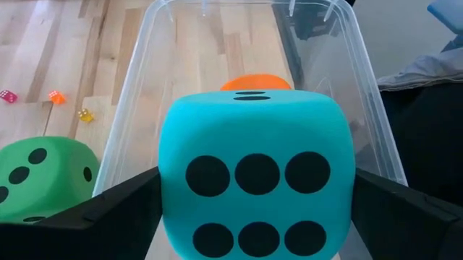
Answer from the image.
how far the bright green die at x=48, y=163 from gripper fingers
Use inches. ~8.6 inches.
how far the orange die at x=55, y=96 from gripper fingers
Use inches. ~14.3 inches.
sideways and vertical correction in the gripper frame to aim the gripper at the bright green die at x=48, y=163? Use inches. Left: 7.4 inches; down: 1.9 inches.
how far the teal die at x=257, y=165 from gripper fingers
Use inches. ~1.0 inches.
